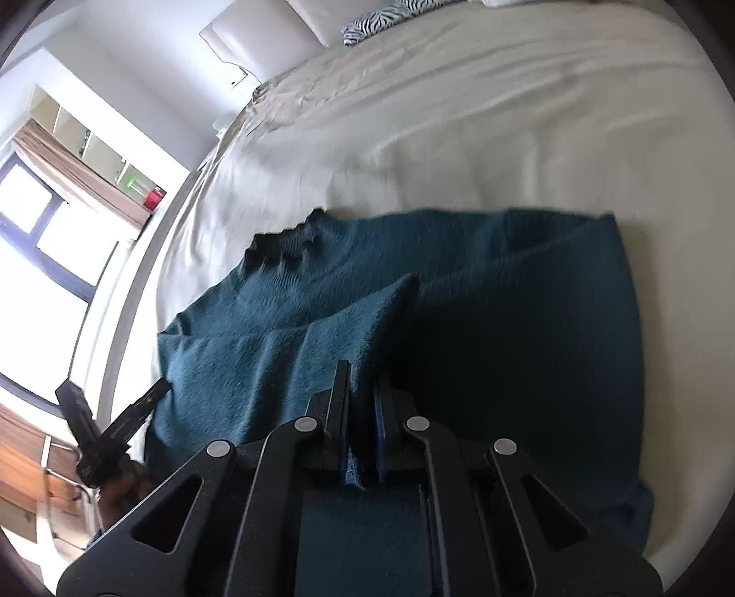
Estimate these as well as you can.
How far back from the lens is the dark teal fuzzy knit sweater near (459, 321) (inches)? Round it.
about 6 inches
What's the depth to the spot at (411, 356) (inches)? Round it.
about 6 inches
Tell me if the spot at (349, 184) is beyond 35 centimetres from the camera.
no
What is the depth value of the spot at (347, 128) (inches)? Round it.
about 14 inches
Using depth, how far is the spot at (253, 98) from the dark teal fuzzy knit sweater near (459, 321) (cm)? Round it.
about 174 centimetres
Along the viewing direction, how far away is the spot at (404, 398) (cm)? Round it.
about 10 centimetres
